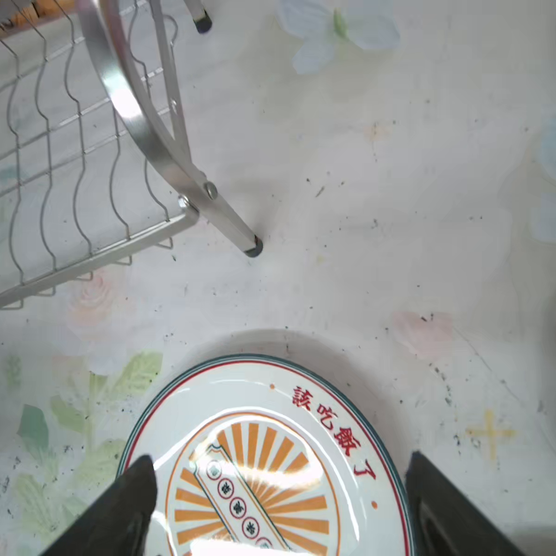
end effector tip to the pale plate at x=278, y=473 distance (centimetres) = 14.1
